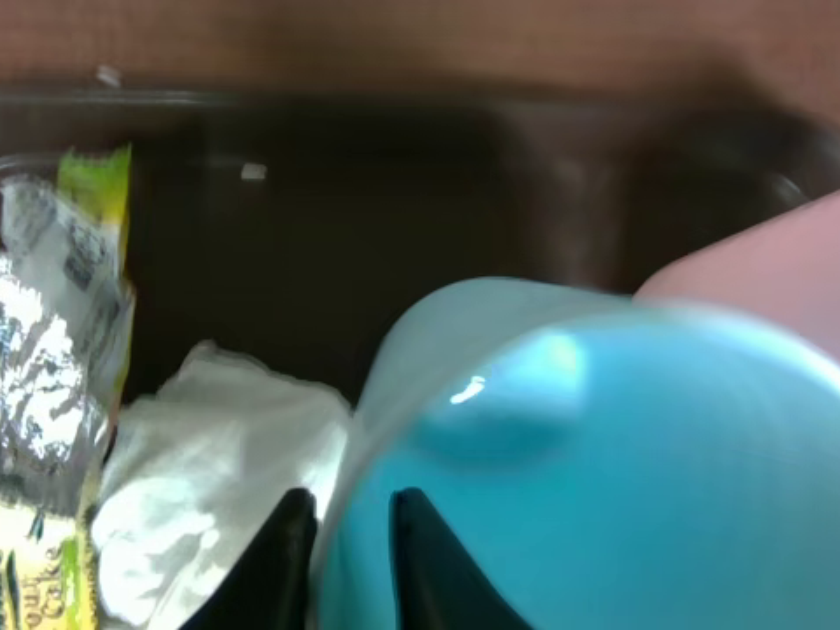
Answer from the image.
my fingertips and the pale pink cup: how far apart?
9.2 cm
